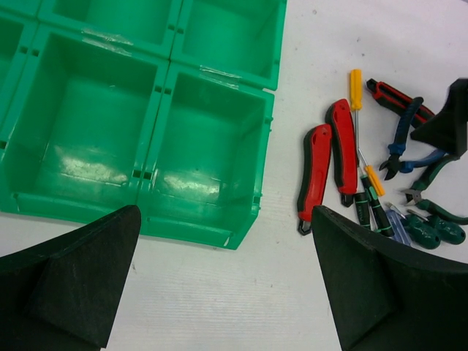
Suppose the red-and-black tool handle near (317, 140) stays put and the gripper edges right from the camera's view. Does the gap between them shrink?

yes

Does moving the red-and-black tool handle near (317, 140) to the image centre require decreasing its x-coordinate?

yes

